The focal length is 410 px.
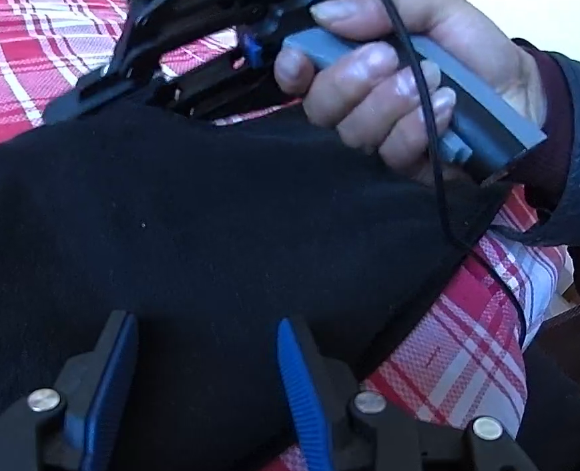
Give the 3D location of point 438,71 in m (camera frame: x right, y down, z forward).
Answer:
(0.057, -0.058, 0.135)

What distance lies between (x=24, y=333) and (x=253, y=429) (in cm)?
6.9

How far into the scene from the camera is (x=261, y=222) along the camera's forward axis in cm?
14.9

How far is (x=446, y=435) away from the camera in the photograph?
75mm

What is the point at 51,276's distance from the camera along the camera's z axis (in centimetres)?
10.5

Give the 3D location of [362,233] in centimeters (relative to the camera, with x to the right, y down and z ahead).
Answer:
(3.0, -0.1, 17.0)

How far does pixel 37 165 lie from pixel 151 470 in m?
0.106

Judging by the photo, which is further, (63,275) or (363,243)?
(363,243)

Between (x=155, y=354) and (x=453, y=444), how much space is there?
0.079 meters

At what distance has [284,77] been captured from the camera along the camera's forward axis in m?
0.142

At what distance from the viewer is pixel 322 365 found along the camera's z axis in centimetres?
9.2

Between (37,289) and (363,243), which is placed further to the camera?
(363,243)

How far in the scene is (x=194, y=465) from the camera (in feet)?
0.301

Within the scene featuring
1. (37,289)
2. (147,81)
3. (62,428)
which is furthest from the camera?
(147,81)

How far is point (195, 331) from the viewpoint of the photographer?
0.376 ft

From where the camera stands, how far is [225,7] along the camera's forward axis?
127 millimetres

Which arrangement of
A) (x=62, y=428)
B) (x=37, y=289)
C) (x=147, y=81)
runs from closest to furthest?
(x=62, y=428) → (x=37, y=289) → (x=147, y=81)

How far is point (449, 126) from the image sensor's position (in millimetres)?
137

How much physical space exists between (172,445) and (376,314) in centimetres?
8.8

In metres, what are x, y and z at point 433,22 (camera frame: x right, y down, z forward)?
(0.060, -0.080, 0.138)

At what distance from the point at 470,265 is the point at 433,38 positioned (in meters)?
0.131

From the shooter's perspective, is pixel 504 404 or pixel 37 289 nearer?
pixel 37 289
